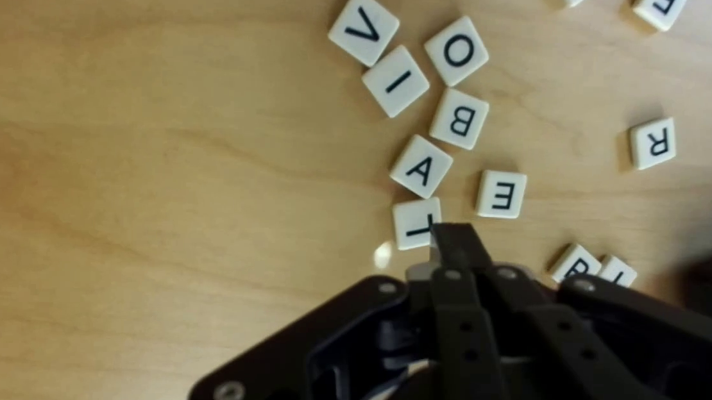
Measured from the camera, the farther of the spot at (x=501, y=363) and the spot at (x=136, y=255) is the spot at (x=136, y=255).
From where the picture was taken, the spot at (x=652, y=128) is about 193 mm away.
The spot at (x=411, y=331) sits 123 mm from the camera.
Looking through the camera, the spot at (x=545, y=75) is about 181 mm away.
